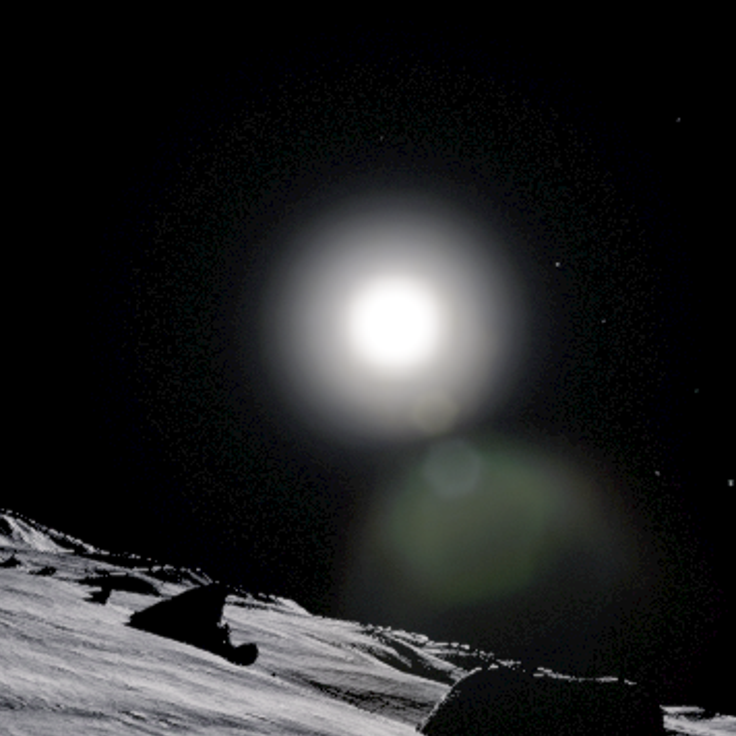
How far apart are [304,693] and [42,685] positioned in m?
17.4

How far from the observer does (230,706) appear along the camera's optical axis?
76.9ft

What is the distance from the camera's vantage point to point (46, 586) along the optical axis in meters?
68.7

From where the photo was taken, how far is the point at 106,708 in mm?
18182

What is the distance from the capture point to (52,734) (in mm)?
13933

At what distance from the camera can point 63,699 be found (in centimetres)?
1803

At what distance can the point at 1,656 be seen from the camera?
2315cm

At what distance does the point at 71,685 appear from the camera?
809 inches

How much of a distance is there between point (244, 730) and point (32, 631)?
58.5ft

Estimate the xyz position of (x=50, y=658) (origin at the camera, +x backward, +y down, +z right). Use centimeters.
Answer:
(-2514, 1116, -1164)

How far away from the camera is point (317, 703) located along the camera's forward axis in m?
30.4

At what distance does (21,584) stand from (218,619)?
18.3m

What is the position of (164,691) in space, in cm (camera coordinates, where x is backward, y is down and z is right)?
(-2335, 1178, -709)

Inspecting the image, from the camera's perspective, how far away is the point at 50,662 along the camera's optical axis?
24.2m

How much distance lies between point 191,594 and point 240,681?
135ft

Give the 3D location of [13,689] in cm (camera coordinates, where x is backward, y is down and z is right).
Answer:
(-1799, 880, -931)
